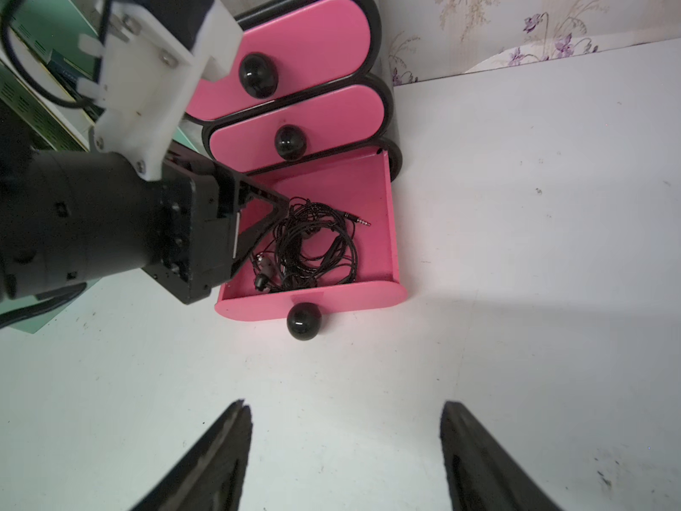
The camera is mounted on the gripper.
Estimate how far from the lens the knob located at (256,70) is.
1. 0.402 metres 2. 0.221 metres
2
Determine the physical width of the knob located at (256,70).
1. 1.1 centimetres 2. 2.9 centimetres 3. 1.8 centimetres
2
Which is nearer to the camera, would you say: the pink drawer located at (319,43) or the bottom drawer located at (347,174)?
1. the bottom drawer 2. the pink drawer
2
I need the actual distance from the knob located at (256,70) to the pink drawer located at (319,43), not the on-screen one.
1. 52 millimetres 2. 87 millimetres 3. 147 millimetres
1
